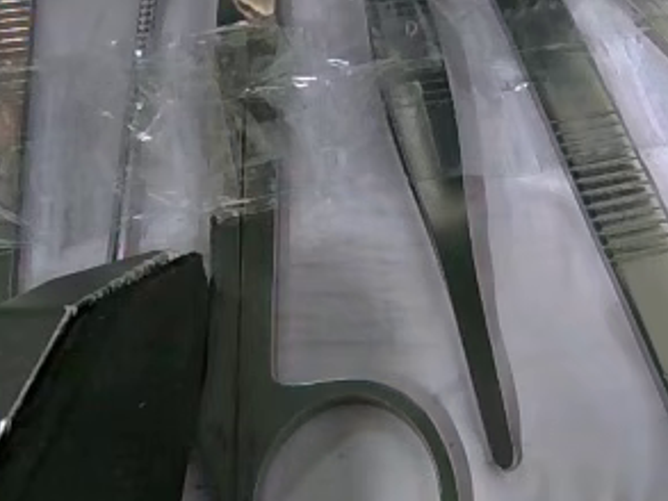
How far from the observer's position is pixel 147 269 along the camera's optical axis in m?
0.097

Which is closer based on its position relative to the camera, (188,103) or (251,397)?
(251,397)

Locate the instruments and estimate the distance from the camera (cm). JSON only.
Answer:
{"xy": [425, 119], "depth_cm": 11.3}

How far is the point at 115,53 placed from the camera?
0.124 metres

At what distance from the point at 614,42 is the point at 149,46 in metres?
0.063

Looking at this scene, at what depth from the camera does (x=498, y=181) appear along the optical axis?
107 millimetres

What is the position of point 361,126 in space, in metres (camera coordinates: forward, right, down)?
(0.114, 0.004, -0.016)

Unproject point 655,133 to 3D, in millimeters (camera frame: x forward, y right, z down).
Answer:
(108, 40, -15)

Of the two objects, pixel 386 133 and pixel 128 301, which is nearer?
pixel 128 301

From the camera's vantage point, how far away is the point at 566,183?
106 mm

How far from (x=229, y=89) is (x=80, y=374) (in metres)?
0.056

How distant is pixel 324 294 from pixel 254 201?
1.6cm

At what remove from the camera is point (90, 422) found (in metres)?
0.074

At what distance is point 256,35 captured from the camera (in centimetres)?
12.4

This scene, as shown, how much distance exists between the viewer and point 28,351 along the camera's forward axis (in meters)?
0.069

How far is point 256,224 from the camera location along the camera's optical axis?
0.354 ft

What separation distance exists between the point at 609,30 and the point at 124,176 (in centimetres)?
6.6
